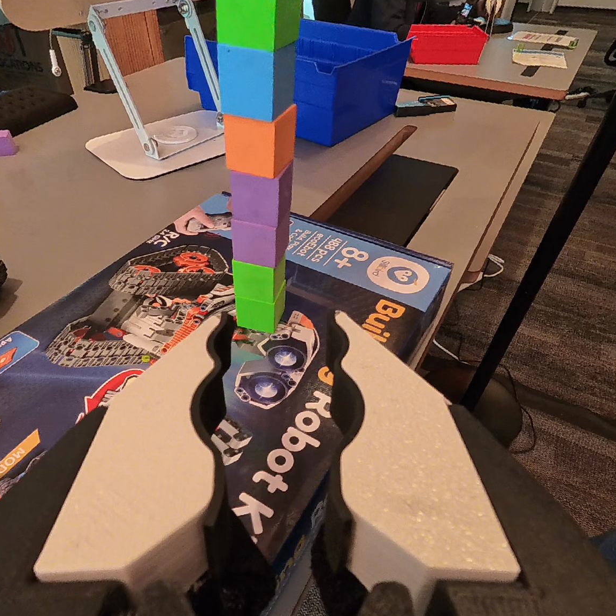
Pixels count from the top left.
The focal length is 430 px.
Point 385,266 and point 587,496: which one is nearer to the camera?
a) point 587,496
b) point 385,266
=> b
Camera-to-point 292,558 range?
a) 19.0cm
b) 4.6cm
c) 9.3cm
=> a
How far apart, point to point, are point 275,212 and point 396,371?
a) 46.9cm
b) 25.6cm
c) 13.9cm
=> c
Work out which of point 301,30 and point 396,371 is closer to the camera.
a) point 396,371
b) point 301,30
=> a
